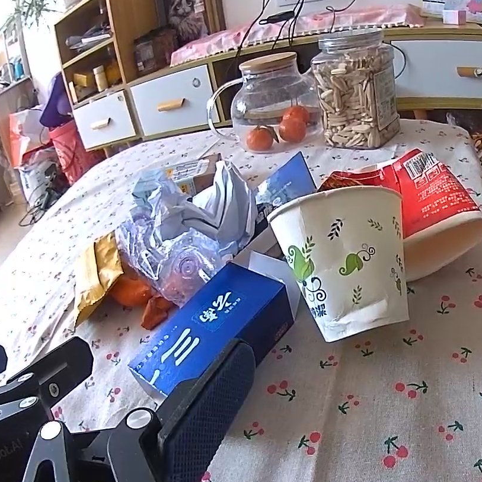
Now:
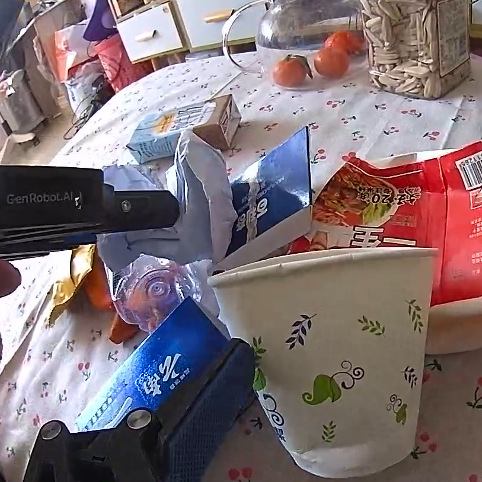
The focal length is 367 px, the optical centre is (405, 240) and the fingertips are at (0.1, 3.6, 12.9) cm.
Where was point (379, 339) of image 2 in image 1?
[380, 233]
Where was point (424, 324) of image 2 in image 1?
[401, 234]
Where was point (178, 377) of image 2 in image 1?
[231, 305]
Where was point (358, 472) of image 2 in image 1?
[380, 322]
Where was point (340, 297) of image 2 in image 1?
[356, 210]
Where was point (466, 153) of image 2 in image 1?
[409, 156]
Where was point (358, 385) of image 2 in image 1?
[373, 258]
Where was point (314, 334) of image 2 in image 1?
[344, 230]
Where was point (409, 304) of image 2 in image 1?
[392, 219]
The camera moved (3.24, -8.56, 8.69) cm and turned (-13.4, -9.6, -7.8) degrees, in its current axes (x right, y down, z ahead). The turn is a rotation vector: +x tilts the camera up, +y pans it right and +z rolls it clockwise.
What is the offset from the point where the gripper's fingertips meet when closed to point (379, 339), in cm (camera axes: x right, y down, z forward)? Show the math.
Same point in image 1: (380, 233)
Lens distortion: small
Without the rotation = (380, 233) rotated by (13.4, 9.6, 7.8) degrees = (449, 146)
Disparity in y = 146 - 339 = -193 px
Pixels from centre = 146 - 240 = -94 px
Depth = (focal length * move down - pixels from centre * move ahead) / disparity = (367 * (-8.56) - (-94) * 8.69) / (-193) = (-3141.52 - (-816.86)) / (-193) = -2324.66 / (-193) = 12.0 cm
Right of the camera = (x - centre x) * depth / focal length = (379 - 405) * 12.0 / 367 = -0.9 cm
Down from the camera = (y - centre y) * depth / focal length = (339 - 240) * 12.0 / 367 = 3.2 cm
From the fingertips = (right, down, depth) - fingertips = (-0.9, 3.2, 12.0) - (0.1, 3.6, 12.9) = (-1.0, -0.4, -0.9) cm
Between the fingers? yes
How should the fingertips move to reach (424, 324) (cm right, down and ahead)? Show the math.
Same point in image 1: (401, 234)
Lens distortion: small
Without the rotation = (401, 234) rotated by (13.4, 9.6, 7.8) degrees = (471, 149)
Disparity in y = 149 - 324 = -175 px
Pixels from centre = 149 - 240 = -91 px
Depth = (focal length * move down - pixels from centre * move ahead) / disparity = (367 * (-8.56) - (-91) * 8.69) / (-175) = (-3141.52 - (-790.79)) / (-175) = -2350.73 / (-175) = 13.4 cm
Right of the camera = (x - centre x) * depth / focal length = (424 - 405) * 13.4 / 367 = 0.7 cm
Down from the camera = (y - centre y) * depth / focal length = (324 - 240) * 13.4 / 367 = 3.1 cm
From the fingertips = (right, down, depth) - fingertips = (0.7, 3.1, 13.4) - (0.1, 3.6, 12.9) = (0.6, -0.5, 0.5) cm
Between the fingers? maybe
